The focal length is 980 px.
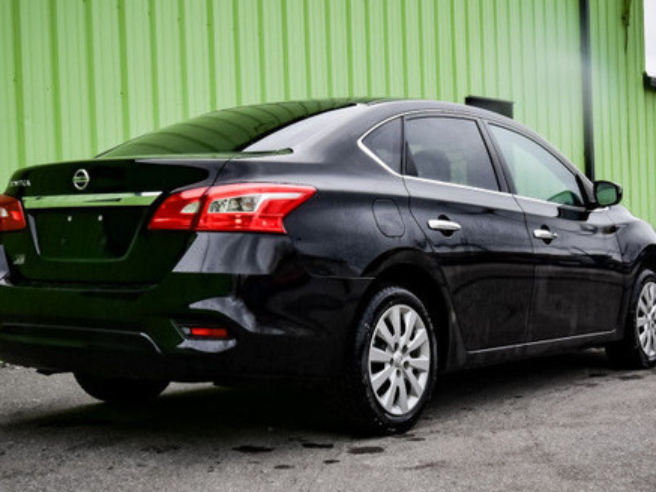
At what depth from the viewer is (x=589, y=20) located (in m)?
13.0

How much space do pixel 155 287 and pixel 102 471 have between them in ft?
2.35

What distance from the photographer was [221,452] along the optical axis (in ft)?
13.0

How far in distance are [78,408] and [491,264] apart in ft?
7.37

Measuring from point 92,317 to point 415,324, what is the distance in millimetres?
1415

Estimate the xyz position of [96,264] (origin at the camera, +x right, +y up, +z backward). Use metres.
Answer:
(-0.91, -0.07, -3.86)

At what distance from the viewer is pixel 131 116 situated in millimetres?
7568

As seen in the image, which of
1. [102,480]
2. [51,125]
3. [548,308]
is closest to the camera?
[102,480]

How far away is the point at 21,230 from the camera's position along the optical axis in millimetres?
4151

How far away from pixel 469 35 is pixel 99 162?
7580 millimetres

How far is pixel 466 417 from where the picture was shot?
4.71 m

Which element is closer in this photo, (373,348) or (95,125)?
(373,348)

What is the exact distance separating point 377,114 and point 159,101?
143 inches

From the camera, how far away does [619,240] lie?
607 cm

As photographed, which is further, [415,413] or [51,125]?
[51,125]

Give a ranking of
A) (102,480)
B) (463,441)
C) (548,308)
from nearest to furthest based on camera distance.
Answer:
(102,480)
(463,441)
(548,308)

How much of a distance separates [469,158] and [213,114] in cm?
132

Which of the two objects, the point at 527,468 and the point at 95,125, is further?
the point at 95,125

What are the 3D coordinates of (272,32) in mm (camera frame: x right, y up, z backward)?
(-487, 1878, -8585)

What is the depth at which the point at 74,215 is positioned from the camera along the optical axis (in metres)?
3.96

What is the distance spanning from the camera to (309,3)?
351 inches

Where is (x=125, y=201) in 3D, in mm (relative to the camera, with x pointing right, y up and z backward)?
(-793, 173, -3822)

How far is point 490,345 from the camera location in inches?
192
